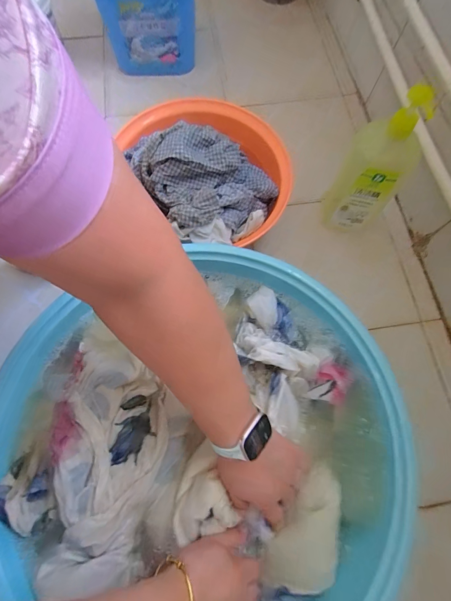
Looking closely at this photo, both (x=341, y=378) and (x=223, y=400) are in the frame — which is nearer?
(x=223, y=400)

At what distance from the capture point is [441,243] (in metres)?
0.60

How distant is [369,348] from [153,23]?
0.80m

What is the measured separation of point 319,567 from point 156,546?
20.0 cm

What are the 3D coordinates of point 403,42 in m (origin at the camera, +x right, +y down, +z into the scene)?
(0.377, -0.547, 0.641)

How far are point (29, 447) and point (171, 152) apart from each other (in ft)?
1.49

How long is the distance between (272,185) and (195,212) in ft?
0.59

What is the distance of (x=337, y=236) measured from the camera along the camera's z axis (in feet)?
2.17

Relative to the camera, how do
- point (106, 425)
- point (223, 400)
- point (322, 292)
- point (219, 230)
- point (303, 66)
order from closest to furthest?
1. point (223, 400)
2. point (106, 425)
3. point (322, 292)
4. point (219, 230)
5. point (303, 66)

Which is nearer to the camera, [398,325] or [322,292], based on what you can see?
[322,292]

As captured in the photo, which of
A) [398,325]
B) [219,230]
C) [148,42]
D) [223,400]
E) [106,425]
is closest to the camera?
[223,400]

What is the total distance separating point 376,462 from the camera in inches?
15.05

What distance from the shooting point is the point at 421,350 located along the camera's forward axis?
0.57 metres

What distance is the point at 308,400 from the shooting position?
0.41 meters

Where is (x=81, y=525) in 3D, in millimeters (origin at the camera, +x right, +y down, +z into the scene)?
(-167, 261, 351)

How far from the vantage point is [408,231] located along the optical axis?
0.66 metres

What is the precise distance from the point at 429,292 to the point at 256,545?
55.6cm

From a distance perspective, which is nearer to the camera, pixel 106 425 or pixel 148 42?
pixel 106 425

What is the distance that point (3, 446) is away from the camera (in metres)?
0.37

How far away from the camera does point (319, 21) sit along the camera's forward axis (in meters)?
0.85

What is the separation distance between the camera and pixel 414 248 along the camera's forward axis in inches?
25.64

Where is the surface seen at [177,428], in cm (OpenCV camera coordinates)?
(-6.2, 16.6, 39.0)

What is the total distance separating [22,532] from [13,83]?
0.44 metres
